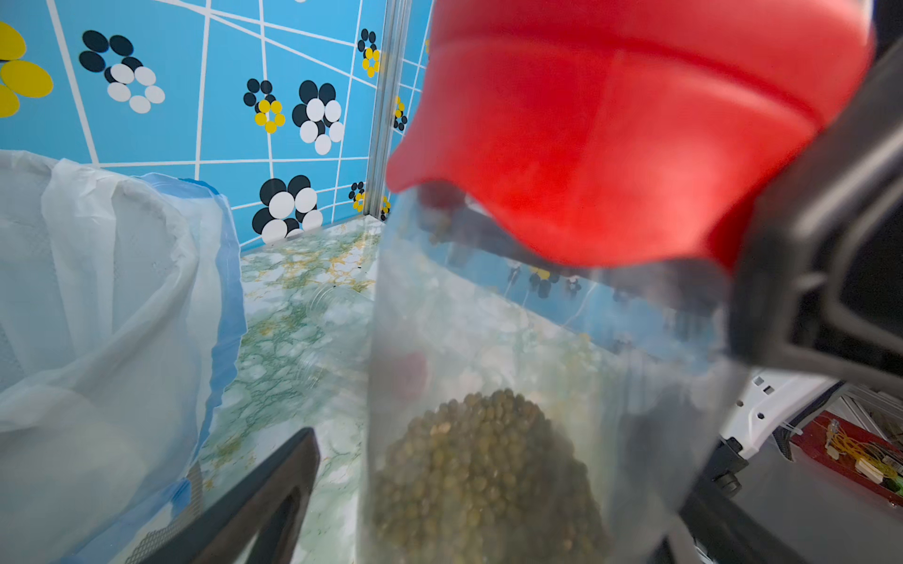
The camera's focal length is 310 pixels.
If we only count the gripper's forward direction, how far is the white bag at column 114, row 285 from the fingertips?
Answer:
0.129 m.
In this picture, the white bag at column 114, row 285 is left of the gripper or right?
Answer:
Left.
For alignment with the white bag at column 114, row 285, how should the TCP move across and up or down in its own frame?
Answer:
0.247 m left and 0.024 m down.
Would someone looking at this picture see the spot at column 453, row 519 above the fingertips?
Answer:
No.
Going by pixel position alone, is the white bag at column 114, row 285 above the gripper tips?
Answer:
Yes.
